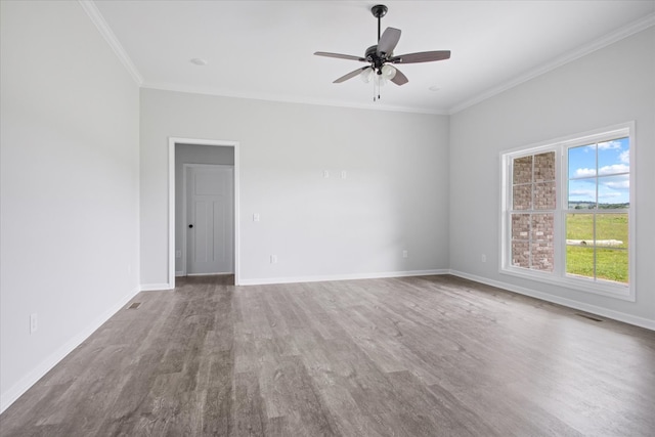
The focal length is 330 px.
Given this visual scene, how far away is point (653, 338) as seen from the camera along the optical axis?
2.87m

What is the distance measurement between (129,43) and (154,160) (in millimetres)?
1596

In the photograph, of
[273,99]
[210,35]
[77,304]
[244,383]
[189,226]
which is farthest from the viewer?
[189,226]

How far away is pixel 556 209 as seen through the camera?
13.6ft

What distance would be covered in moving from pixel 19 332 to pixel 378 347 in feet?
7.85

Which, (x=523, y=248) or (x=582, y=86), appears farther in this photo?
(x=523, y=248)

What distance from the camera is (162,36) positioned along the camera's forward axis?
347cm

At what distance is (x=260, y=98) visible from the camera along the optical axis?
5.15m

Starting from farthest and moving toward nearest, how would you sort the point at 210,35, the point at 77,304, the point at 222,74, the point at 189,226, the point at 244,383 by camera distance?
the point at 189,226 > the point at 222,74 > the point at 210,35 > the point at 77,304 > the point at 244,383

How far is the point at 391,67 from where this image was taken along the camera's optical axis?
10.2 feet

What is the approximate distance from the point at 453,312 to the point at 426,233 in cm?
247

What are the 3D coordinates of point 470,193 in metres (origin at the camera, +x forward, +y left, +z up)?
(5.54, -2.39, 0.41)

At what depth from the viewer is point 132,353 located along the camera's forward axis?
2.57 m

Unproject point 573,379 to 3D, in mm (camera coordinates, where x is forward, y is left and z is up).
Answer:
(2162, -1612, -1052)

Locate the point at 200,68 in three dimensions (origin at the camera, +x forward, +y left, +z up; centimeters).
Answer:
(423, 163, 193)

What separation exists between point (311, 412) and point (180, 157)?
17.9ft

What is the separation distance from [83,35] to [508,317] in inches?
190

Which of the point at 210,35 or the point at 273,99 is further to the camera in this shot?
the point at 273,99

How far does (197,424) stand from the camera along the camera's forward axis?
1.69 metres

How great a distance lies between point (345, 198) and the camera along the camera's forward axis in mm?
5559

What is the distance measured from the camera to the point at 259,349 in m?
2.64

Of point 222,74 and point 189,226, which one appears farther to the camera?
point 189,226

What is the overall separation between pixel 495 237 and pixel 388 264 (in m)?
1.75
